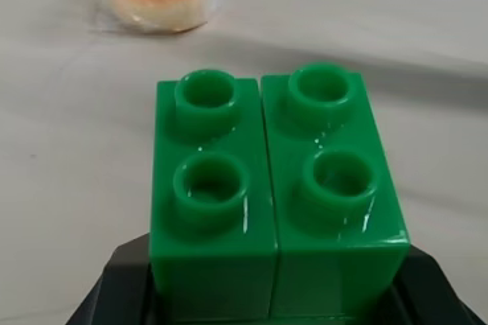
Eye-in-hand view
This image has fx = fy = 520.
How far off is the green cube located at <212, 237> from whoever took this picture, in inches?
2.8 inches, roughly.
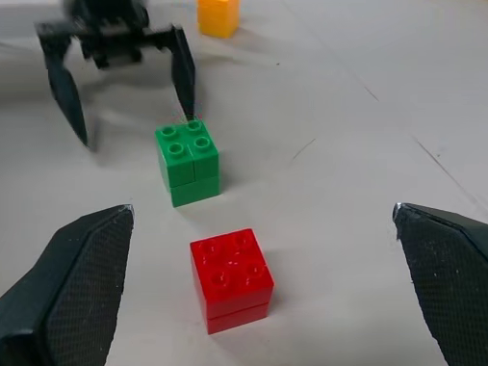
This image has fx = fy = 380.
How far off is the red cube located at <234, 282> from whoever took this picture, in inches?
6.5 inches, roughly.
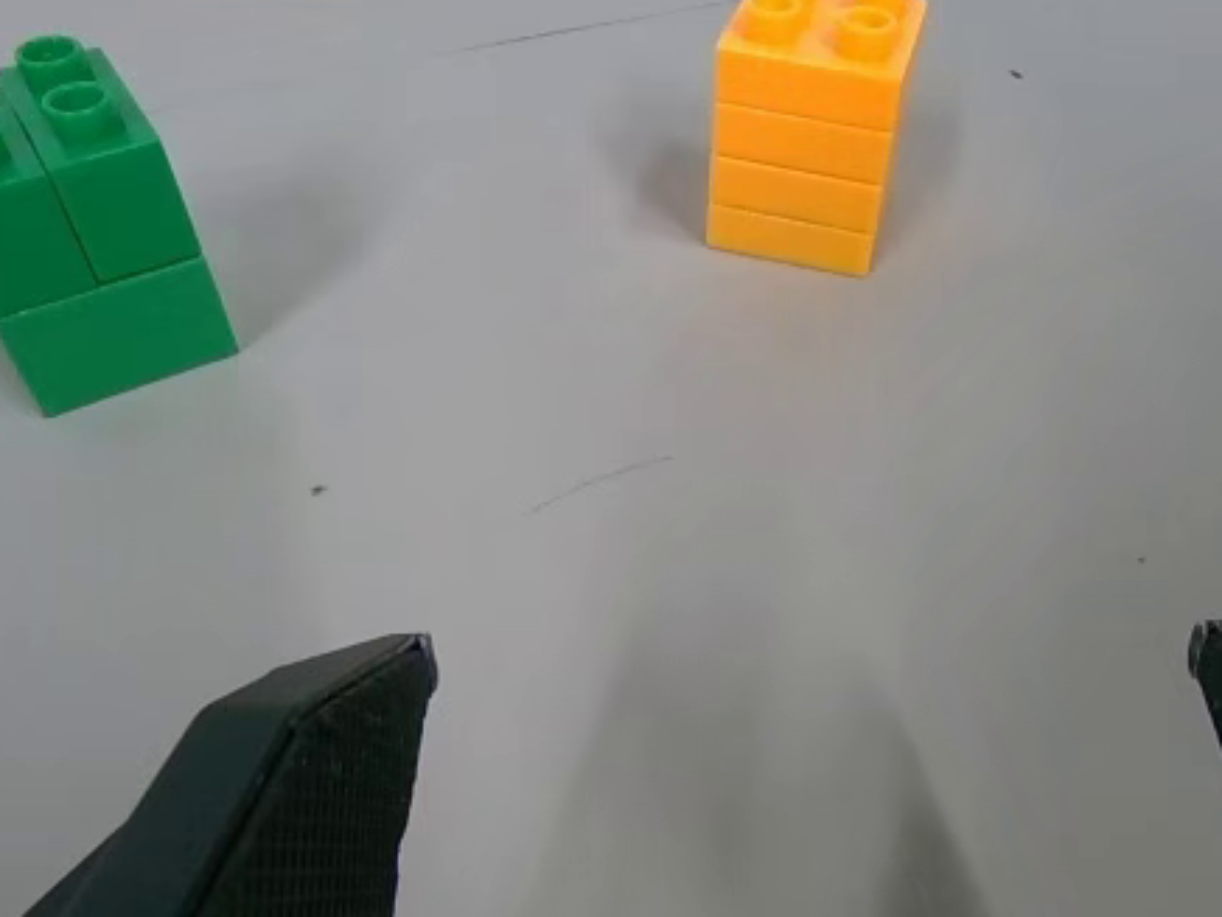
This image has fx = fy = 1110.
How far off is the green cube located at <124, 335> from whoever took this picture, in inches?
7.6 inches, roughly.
